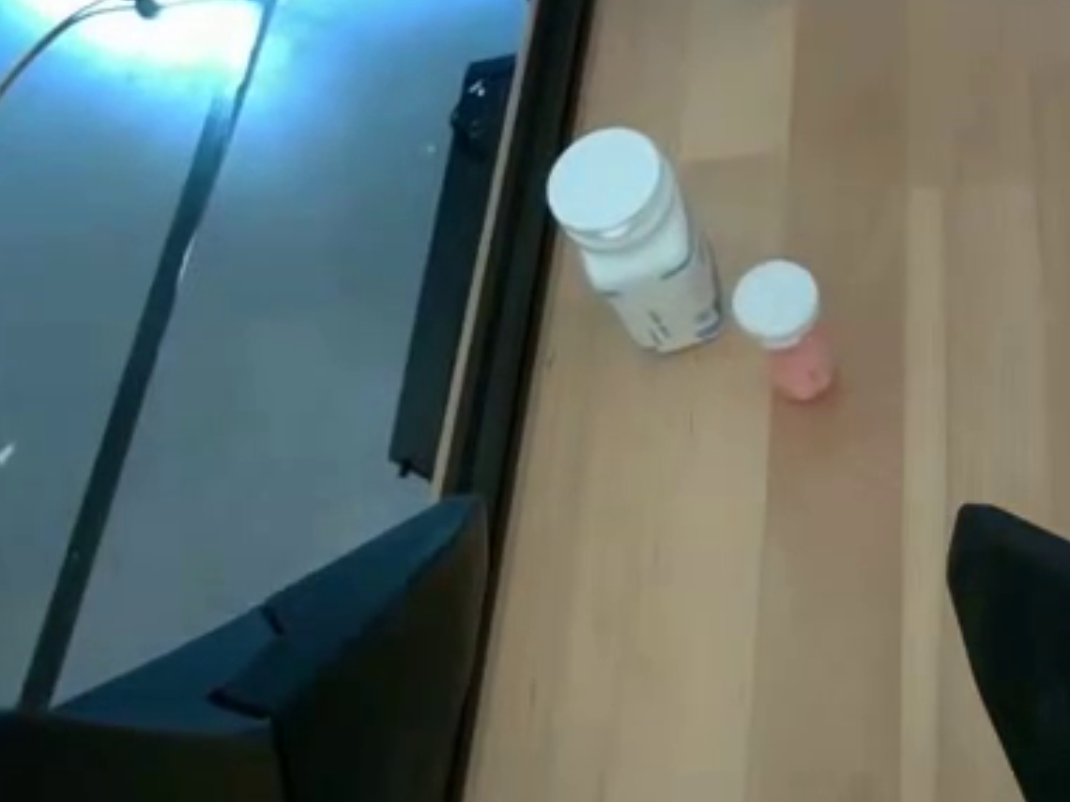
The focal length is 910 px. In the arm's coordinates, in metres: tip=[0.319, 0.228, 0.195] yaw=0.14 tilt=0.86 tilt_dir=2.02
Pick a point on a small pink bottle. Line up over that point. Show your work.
Small pink bottle: pixel (778, 291)
Going straight down, the gripper lands at: (897, 723)
Error right in the image ≈ -0.014 m
Error up in the image ≈ 0.120 m
Image right, in the arm's axes = (cos(yaw), sin(yaw)) = (cos(0.14), sin(0.14)) = (0.990, 0.140)
Image up, in the arm's axes = (-sin(yaw), cos(yaw)) = (-0.140, 0.990)
Move = error right × image right + error up × image up = -0.014 × (0.990, 0.140) + 0.120 × (-0.140, 0.990) = (-0.031, 0.117) m
Target = tip + move = (0.319, 0.228) + (-0.031, 0.117) = (0.288, 0.345) m
Length of the move = √((-0.031)² + 0.117²) = 0.121 m
Lined up to begin with (within 0.02 m)? 0.121 ≥ 0.02, so no
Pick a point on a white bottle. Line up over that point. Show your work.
White bottle: pixel (615, 192)
Going straight down, the gripper lands at: (897, 723)
Error right in the image ≈ -0.059 m
Error up in the image ≈ 0.152 m
Image right, in the arm's axes = (cos(yaw), sin(yaw)) = (cos(0.14), sin(0.14)) = (0.990, 0.140)
Image up, in the arm's axes = (-sin(yaw), cos(yaw)) = (-0.140, 0.990)
Move = error right × image right + error up × image up = -0.059 × (0.990, 0.140) + 0.152 × (-0.140, 0.990) = (-0.080, 0.142) m
Target = tip + move = (0.319, 0.228) + (-0.080, 0.142) = (0.239, 0.370) m
Length of the move = √((-0.080)² + 0.142²) = 0.163 m
Lined up to begin with (within 0.02 m)? 0.163 ≥ 0.02, so no
